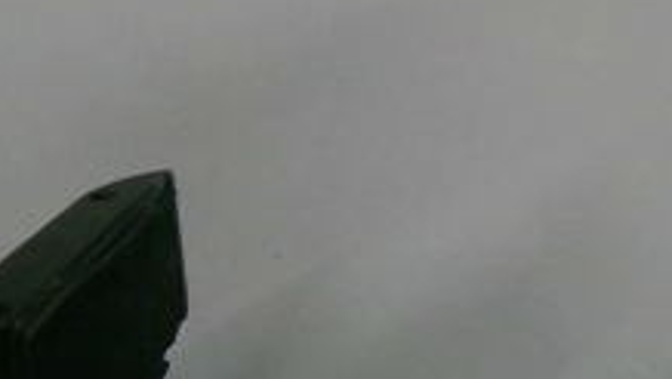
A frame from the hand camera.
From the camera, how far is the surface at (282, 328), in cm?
12.8 centimeters
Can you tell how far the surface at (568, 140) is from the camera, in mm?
148 millimeters
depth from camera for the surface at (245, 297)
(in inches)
5.2 inches
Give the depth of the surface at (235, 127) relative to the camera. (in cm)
15.2 centimeters
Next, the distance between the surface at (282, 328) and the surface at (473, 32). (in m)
0.087 meters
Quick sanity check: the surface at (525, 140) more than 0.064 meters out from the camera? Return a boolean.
true
